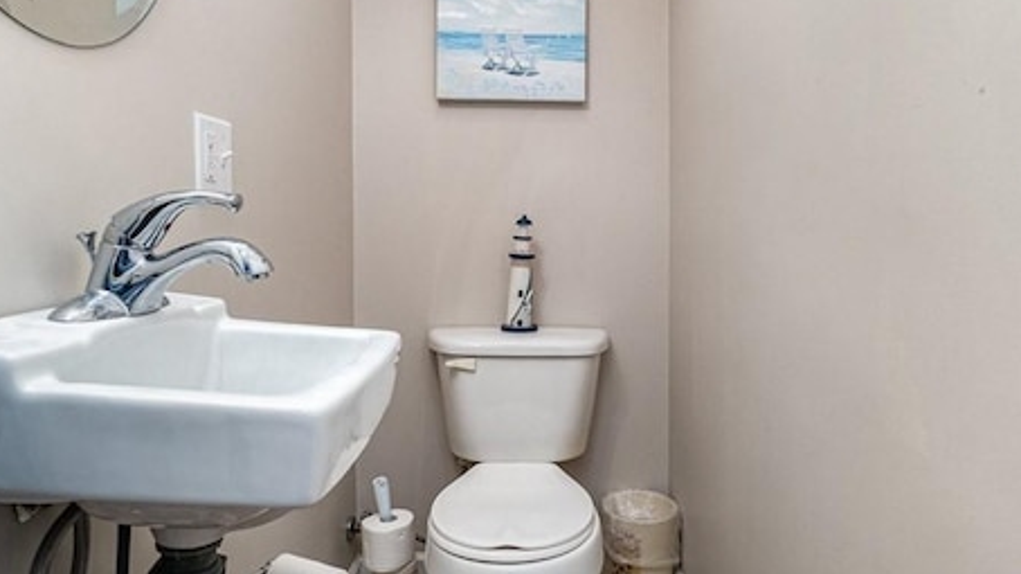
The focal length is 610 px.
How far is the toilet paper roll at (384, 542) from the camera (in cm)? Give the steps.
Opposite edges: (392, 509), (392, 573)
Real span ≈ 14.8 cm
Apparent span = 573 - 509 = 64 px
Distance = focal length × real span / apparent span = 610 × 14.8 / 64 = 141.1 cm
